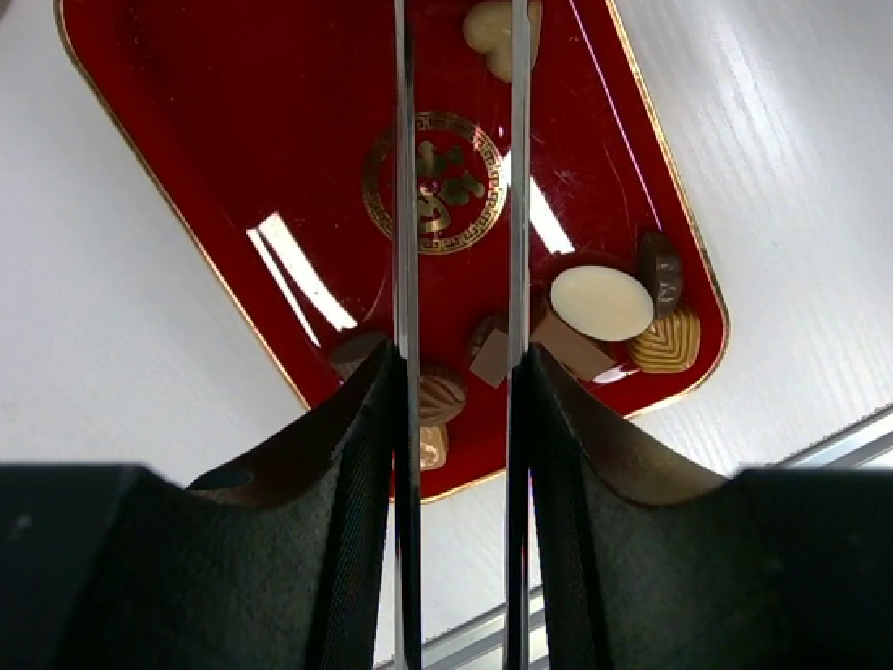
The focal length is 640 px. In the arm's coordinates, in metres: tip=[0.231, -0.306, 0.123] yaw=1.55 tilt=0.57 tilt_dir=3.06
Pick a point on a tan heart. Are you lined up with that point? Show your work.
Tan heart: pixel (490, 20)
Where the gripper would land: (452, 246)
Offset right in the image ~ 0.013 m
Offset up in the image ~ 0.082 m
Image right, in the arm's axes = (cos(yaw), sin(yaw)) = (cos(1.55), sin(1.55)) = (0.021, 1.000)
Image up, in the arm's axes = (-sin(yaw), cos(yaw)) = (-1.000, 0.021)
Move = offset right * image right + offset up * image up = 0.013 * (0.021, 1.000) + 0.082 * (-1.000, 0.021) = (-0.082, 0.015) m
New position = tip + move = (0.231, -0.306) + (-0.082, 0.015) = (0.149, -0.291) m
Length of the move = sqrt((-0.082)**2 + 0.015**2) = 0.083 m
Lined up (within 0.02 m)? 0.083 >= 0.02, so no
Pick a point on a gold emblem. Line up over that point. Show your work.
Gold emblem: pixel (461, 195)
Where the gripper would land: (452, 246)
Offset right in the image ~ 0.004 m
Offset up in the image ~ 0.021 m
Image right, in the arm's axes = (cos(yaw), sin(yaw)) = (cos(1.55), sin(1.55)) = (0.021, 1.000)
Image up, in the arm's axes = (-sin(yaw), cos(yaw)) = (-1.000, 0.021)
Move = offset right * image right + offset up * image up = 0.004 * (0.021, 1.000) + 0.021 * (-1.000, 0.021) = (-0.021, 0.004) m
New position = tip + move = (0.231, -0.306) + (-0.021, 0.004) = (0.210, -0.302) m
Length of the move = sqrt((-0.021)**2 + 0.004**2) = 0.021 m
Lined up to begin with (within 0.02 m)? 0.021 >= 0.02, so no
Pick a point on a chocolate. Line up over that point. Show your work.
Chocolate: pixel (658, 265)
Where the gripper would land: (452, 246)
Offset right in the image ~ 0.077 m
Offset up in the image ~ -0.003 m
Image right, in the arm's axes = (cos(yaw), sin(yaw)) = (cos(1.55), sin(1.55)) = (0.021, 1.000)
Image up, in the arm's axes = (-sin(yaw), cos(yaw)) = (-1.000, 0.021)
Move = offset right * image right + offset up * image up = 0.077 * (0.021, 1.000) + (-0.003) * (-1.000, 0.021) = (0.005, 0.077) m
New position = tip + move = (0.231, -0.306) + (0.005, 0.077) = (0.236, -0.229) m
Length of the move = sqrt(0.005**2 + 0.077**2) = 0.077 m
Lined up to begin with (within 0.02 m)? 0.077 >= 0.02, so no
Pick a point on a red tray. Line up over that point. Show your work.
Red tray: pixel (226, 17)
Where the gripper would land: (452, 246)
Offset right in the image ~ -0.078 m
Offset up in the image ~ 0.084 m
Image right, in the arm's axes = (cos(yaw), sin(yaw)) = (cos(1.55), sin(1.55)) = (0.021, 1.000)
Image up, in the arm's axes = (-sin(yaw), cos(yaw)) = (-1.000, 0.021)
Move = offset right * image right + offset up * image up = -0.078 * (0.021, 1.000) + 0.084 * (-1.000, 0.021) = (-0.086, -0.076) m
New position = tip + move = (0.231, -0.306) + (-0.086, -0.076) = (0.145, -0.382) m
Length of the move = sqrt((-0.086)**2 + (-0.076)**2) = 0.115 m
Lined up to begin with (within 0.02 m)? 0.115 >= 0.02, so no
